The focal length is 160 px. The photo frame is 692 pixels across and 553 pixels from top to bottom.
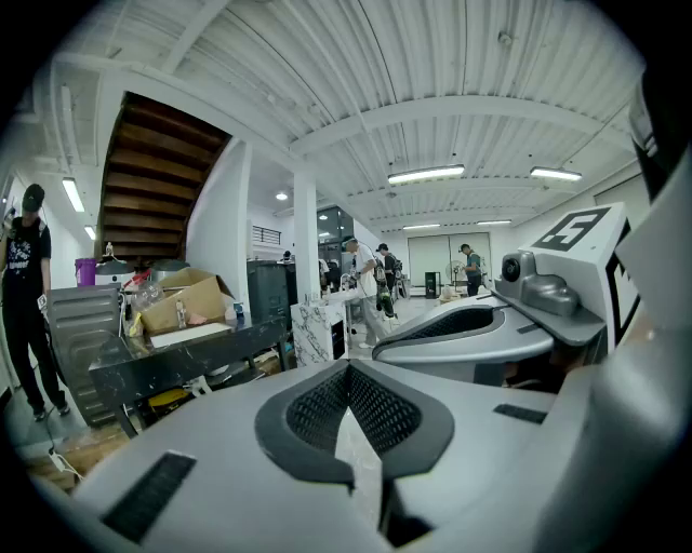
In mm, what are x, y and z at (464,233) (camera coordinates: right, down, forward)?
(3432, -1281, 4069)

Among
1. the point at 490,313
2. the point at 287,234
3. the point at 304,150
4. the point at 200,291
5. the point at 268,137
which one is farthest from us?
the point at 287,234

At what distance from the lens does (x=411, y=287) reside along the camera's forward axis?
185.33 inches

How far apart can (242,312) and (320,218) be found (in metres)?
4.478

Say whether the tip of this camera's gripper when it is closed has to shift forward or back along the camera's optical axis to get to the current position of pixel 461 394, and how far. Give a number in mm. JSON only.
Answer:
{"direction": "back", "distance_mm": 62}

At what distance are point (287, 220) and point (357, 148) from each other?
398.8 cm

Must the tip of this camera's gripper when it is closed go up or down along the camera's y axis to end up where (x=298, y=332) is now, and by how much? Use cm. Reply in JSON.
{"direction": "down", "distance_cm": 54.4}

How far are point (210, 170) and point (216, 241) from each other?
36.36 inches

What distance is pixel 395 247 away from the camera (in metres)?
4.708

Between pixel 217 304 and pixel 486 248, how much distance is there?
19.268 feet

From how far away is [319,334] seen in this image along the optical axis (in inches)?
62.65

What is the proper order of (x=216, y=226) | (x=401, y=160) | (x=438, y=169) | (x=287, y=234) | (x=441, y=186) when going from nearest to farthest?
1. (x=216, y=226)
2. (x=438, y=169)
3. (x=401, y=160)
4. (x=441, y=186)
5. (x=287, y=234)

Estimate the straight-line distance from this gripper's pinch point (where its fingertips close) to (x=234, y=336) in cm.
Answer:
83.3

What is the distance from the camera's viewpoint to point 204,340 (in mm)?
549

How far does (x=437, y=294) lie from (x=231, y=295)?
4868 millimetres

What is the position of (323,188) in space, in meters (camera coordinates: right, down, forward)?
(-0.391, -1.548, 2.602)

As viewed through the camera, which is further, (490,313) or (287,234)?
(287,234)

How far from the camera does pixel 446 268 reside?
4.294 meters

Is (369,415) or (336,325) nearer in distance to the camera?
(369,415)

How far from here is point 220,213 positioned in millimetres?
1539

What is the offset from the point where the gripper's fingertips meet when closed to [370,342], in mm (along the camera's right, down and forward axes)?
(332, 881, 2111)

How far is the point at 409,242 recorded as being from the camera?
463.6cm

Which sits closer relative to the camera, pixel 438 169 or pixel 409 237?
pixel 438 169

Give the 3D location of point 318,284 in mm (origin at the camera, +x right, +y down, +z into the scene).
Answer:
(-389, 97, 2240)

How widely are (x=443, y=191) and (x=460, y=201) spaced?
2.747ft

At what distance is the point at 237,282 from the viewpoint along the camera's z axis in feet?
4.567

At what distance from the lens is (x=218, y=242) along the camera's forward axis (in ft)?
5.066
